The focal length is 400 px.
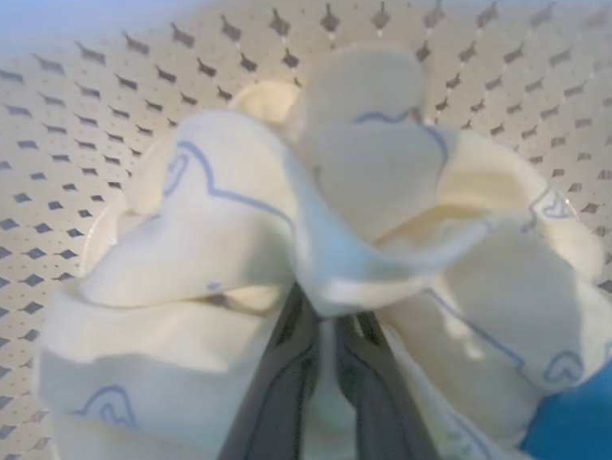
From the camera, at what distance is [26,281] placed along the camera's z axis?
0.611 feet

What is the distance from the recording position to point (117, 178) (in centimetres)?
16.5

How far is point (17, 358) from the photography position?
0.612 feet

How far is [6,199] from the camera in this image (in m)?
0.16

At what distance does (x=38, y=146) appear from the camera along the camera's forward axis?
0.478 feet

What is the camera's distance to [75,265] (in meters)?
0.20

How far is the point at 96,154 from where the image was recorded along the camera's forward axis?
0.15m

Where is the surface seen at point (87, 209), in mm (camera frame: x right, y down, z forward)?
(-97, -9, 180)

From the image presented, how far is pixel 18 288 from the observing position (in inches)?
7.21

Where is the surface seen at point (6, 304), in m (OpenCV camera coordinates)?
(-0.133, 0.033, 0.180)

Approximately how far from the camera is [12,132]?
13.6 cm
